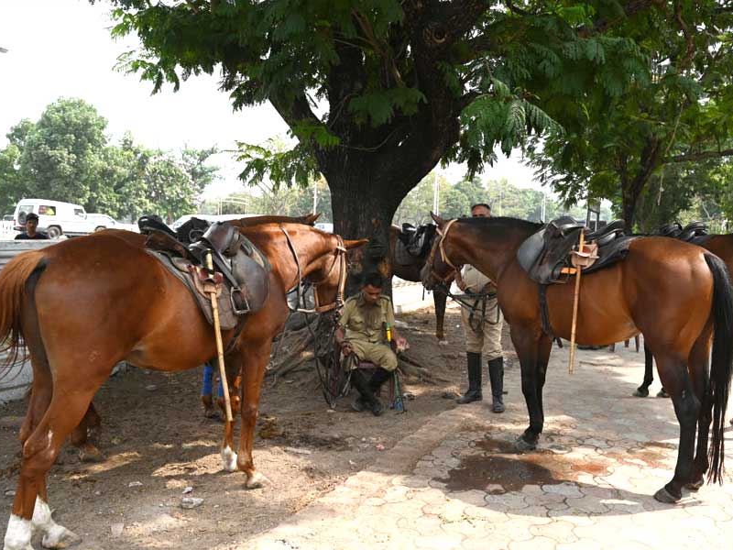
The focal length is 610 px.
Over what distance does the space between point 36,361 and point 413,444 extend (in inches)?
118

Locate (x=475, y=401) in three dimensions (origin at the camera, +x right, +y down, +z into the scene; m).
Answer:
(1.20, 1.39, 6.74)

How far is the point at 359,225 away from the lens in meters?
7.42

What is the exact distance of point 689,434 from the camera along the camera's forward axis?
4228mm

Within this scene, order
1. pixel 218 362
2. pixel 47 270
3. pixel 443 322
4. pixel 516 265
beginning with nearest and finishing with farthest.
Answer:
1. pixel 47 270
2. pixel 218 362
3. pixel 516 265
4. pixel 443 322

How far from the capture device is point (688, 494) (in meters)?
4.20

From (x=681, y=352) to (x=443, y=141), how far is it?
365 cm

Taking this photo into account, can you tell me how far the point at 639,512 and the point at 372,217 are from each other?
4457 millimetres

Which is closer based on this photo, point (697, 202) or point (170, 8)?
point (170, 8)

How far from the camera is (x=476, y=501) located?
162 inches

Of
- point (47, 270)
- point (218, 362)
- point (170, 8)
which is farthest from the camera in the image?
point (170, 8)

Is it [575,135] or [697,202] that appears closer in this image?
[575,135]

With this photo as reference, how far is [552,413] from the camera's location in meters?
6.27

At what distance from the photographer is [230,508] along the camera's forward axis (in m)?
4.12

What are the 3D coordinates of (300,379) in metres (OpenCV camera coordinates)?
(-0.80, 1.29, 7.53)

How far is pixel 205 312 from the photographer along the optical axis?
4187mm

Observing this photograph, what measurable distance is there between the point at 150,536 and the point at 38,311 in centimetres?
149

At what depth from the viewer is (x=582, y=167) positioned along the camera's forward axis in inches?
336

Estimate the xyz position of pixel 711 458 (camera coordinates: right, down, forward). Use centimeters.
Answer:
(248, 132, 437)

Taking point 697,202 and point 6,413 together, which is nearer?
point 6,413

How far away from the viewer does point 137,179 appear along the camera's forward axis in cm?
4705

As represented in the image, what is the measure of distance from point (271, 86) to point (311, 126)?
26.6 inches

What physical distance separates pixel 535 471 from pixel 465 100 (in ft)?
12.7
